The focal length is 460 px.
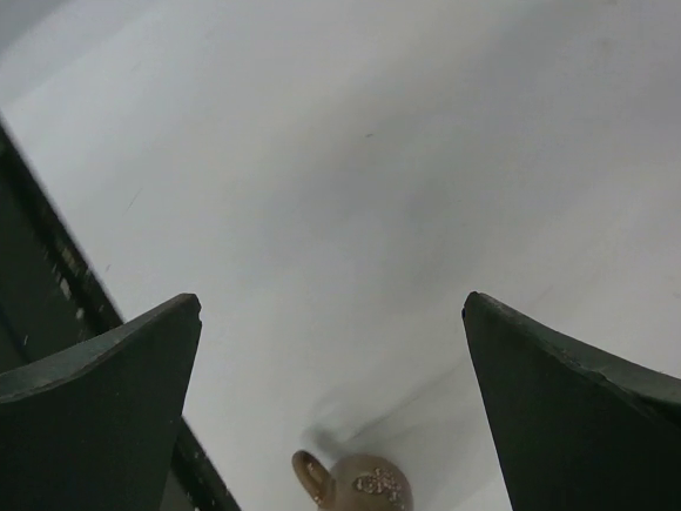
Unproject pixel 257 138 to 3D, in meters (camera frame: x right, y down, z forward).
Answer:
(-0.067, -0.094, 0.367)

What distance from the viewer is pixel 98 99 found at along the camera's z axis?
38.6 centimetres

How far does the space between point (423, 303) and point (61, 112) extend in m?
0.345

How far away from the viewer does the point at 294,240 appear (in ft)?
1.166

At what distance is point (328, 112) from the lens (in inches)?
14.28

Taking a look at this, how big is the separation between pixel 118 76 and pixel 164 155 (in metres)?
0.085

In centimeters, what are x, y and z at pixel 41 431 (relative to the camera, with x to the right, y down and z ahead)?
(-4.6, 2.7, 7.0)

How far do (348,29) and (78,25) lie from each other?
241mm

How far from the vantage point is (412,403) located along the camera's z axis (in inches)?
13.15

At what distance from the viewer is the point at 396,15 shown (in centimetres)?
36.4

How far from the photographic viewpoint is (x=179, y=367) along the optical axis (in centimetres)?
13.0

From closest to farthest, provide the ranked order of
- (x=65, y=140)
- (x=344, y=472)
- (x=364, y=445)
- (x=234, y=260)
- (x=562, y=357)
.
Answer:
1. (x=562, y=357)
2. (x=344, y=472)
3. (x=364, y=445)
4. (x=234, y=260)
5. (x=65, y=140)

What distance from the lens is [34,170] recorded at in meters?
0.387

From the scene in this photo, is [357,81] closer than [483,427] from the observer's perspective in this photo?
No

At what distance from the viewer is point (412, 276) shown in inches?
13.50

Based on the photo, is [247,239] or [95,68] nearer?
[247,239]

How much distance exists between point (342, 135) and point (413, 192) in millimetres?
72

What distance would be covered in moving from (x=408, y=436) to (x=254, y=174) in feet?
0.753

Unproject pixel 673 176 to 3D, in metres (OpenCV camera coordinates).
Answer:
(0.240, -0.057, 0.329)

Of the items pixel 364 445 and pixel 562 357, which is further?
pixel 364 445

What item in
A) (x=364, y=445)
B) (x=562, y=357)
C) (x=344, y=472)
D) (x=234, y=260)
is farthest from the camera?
(x=234, y=260)

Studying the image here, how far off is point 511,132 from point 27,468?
352 mm

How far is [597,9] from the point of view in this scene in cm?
34.7
